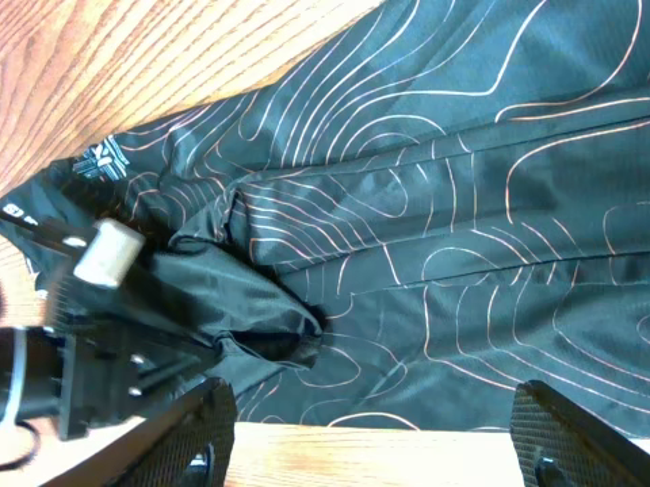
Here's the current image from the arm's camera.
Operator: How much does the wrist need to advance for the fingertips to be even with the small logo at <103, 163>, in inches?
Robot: 10in
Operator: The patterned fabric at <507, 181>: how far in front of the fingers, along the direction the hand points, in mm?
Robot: 122mm
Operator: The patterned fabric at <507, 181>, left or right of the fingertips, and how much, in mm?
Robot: 61mm right
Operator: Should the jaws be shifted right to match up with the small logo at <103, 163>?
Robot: no
